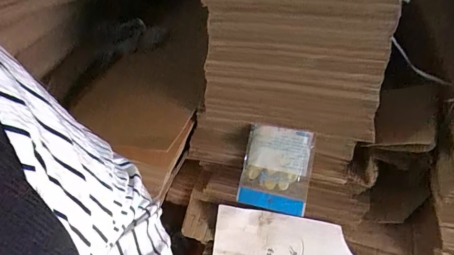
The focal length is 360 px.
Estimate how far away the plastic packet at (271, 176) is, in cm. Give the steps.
Edge pixels: (283, 127), (269, 210)
Actual size ≈ 17.5 cm
Size in pixels = √((283 - 269)² + (210 - 127)²) = 84 px
Depth = focal length × actual size / size in pixels = 360 × 17.5 / 84 = 75.0 cm
